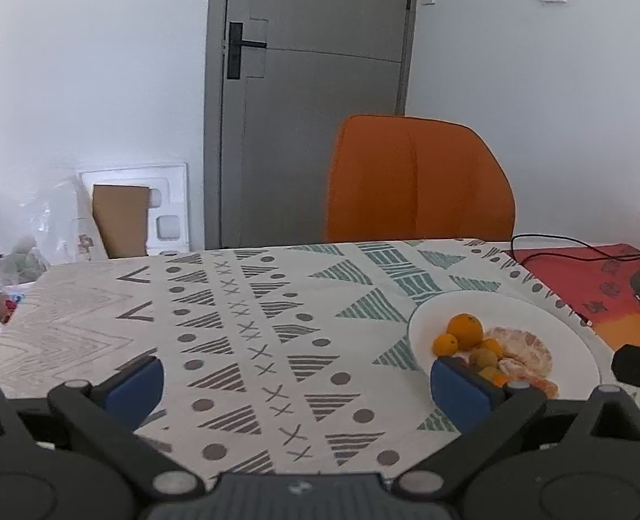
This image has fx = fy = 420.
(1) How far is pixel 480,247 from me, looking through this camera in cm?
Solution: 66.0 cm.
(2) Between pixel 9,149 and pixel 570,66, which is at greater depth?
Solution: Pixel 9,149.
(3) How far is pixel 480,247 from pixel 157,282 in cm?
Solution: 49.7 cm.
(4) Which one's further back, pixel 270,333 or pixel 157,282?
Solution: Pixel 157,282.
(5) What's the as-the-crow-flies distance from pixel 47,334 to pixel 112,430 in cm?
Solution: 38.6 cm.
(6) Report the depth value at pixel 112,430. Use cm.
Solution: 7.0 cm.
